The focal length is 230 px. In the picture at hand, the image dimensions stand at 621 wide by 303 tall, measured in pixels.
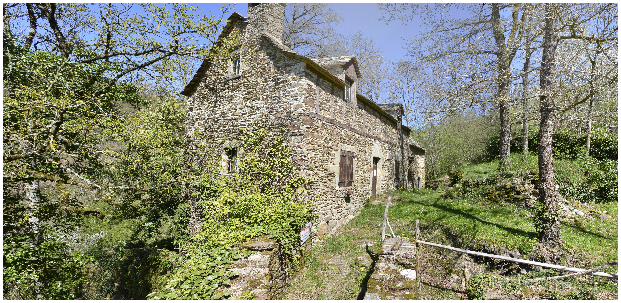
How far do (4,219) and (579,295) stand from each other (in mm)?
10659

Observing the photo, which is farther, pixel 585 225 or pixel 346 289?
pixel 585 225

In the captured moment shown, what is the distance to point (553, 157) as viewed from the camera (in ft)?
43.1

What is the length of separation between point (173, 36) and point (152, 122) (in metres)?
3.21

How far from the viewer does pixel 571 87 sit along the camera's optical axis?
491cm

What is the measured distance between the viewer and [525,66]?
10031mm

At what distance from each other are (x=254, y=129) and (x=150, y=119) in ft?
10.6

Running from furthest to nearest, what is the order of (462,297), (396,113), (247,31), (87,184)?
(396,113) → (247,31) → (462,297) → (87,184)

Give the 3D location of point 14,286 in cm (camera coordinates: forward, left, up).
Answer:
(438, 563, -257)

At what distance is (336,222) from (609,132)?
607 inches

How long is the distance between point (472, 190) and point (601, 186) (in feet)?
12.3

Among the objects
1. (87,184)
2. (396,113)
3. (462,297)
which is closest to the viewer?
(87,184)

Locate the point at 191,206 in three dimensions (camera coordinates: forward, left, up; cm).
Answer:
(896, 462, -214)

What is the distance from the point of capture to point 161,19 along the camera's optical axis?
591cm

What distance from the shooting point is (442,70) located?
307 inches

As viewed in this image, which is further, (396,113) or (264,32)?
(396,113)

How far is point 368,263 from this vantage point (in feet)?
19.7

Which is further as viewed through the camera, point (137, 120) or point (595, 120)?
point (595, 120)

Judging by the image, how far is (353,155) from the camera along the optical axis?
30.5ft

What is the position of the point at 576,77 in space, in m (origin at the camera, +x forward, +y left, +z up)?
(5.05, -5.83, 1.62)

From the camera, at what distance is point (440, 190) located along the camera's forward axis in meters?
13.7

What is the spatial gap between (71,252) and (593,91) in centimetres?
1585

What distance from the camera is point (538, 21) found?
5.79 meters
